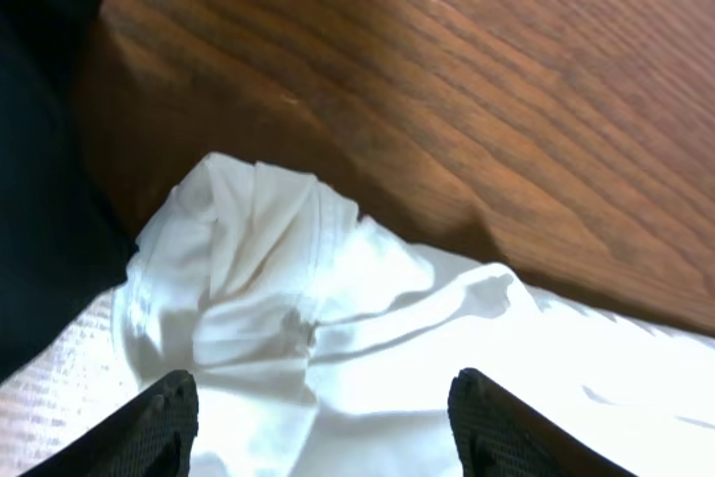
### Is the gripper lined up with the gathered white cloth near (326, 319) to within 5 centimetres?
yes

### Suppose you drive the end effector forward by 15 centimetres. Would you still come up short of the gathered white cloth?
no

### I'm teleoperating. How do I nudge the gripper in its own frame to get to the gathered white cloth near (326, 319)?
right by 0.1 centimetres; down by 3.5 centimetres; forward by 7.3 centimetres

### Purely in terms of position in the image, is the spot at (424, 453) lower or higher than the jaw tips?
lower

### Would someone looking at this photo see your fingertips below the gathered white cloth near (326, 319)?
yes

